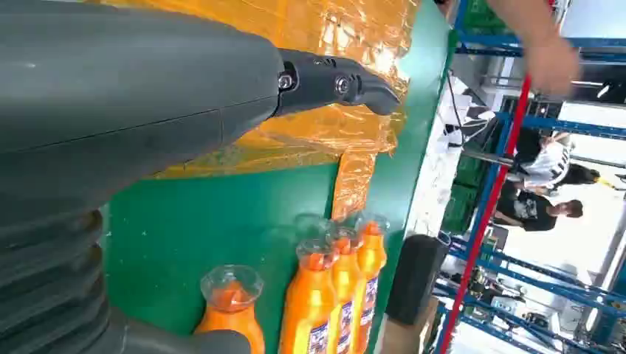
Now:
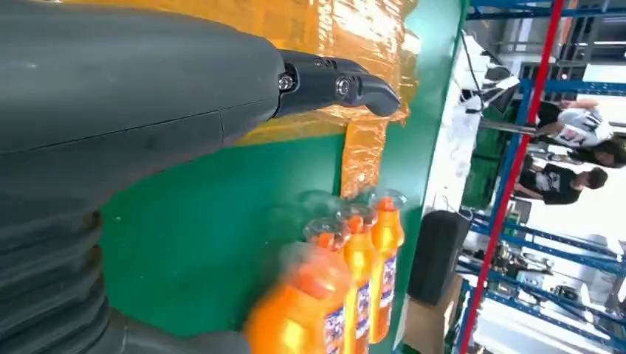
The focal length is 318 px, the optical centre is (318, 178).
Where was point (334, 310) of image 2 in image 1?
[320, 324]
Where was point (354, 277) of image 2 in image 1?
[339, 295]
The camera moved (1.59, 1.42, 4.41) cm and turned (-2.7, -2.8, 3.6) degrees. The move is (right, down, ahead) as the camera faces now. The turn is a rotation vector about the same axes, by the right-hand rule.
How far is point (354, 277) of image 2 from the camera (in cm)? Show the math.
Match in image 1: (339, 295)
Lens distortion: small
With the camera's turn undone = (339, 295) rotated by (2.7, 2.8, -3.6) degrees = (361, 277)
Shift in x = 361 - 354 = 7 px, too small to triangulate
Depth by eye ≈ 47.1 cm
